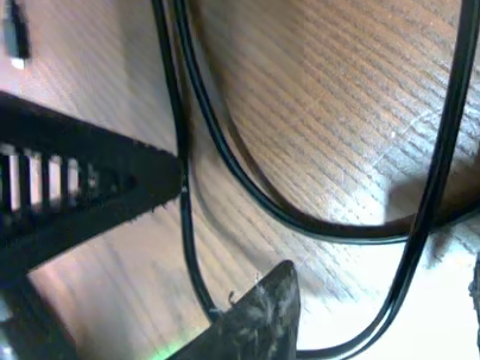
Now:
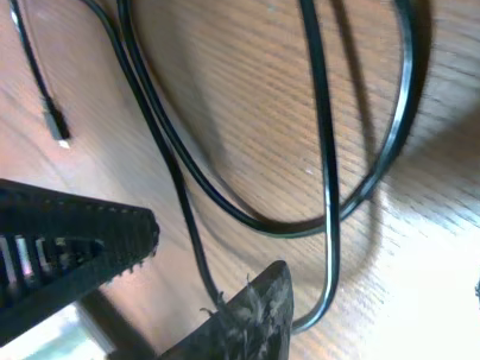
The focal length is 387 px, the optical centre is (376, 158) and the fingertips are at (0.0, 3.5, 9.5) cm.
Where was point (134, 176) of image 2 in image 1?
[114, 122]
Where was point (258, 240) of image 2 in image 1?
[276, 234]
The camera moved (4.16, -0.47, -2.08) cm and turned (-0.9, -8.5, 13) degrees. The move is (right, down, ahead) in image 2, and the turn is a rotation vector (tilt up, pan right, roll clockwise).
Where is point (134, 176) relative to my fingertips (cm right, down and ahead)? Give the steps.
Same point in image 1: (114, 122)
Lens distortion: small
Without the rotation = (114, 122) rotated by (0.9, 8.5, -13) degrees = (188, 168)
Disparity in x = 188 - 134 = 54 px
Pixels from centre = 188 - 376 = -188 px
Depth = (focal length * move right - pixels from centre * move ahead) / disparity = (387 * 4.16 - (-188) * (-2.08)) / 54 = (1609.92 - 391.04) / 54 = 1218.88 / 54 = 22.6 cm
Right of the camera ≈ -14.3 cm
Down from the camera ≈ 1.1 cm
From the fingertips = (right, down, depth) - fingertips = (-14.3, 1.1, 22.6) - (0.0, 3.5, 9.5) = (-14.3, -2.4, 13.1) cm
If I closed now, would that point be between the fingertips? no
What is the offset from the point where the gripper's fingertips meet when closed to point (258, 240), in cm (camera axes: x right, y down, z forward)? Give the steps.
Same point in image 1: (276, 234)
Lens distortion: small
Without the rotation = (276, 234) rotated by (0.9, 8.5, -13) degrees = (353, 240)
Disparity in x = 353 - 258 = 95 px
Pixels from centre = 353 - 376 = -23 px
Depth = (focal length * move right - pixels from centre * move ahead) / disparity = (387 * 4.16 - (-23) * (-2.08)) / 95 = (1609.92 - 47.84) / 95 = 1562.08 / 95 = 16.4 cm
Right of the camera = (x - centre x) * depth / focal length = (258 - 376) * 16.4 / 387 = -5.0 cm
Down from the camera = (y - centre y) * depth / focal length = (240 - 158) * 16.4 / 387 = 3.5 cm
From the fingertips = (right, down, depth) - fingertips = (-5.0, 3.5, 16.4) - (0.0, 3.5, 9.5) = (-5.0, 0.0, 6.9) cm
If I closed now, would that point be between the fingertips? no
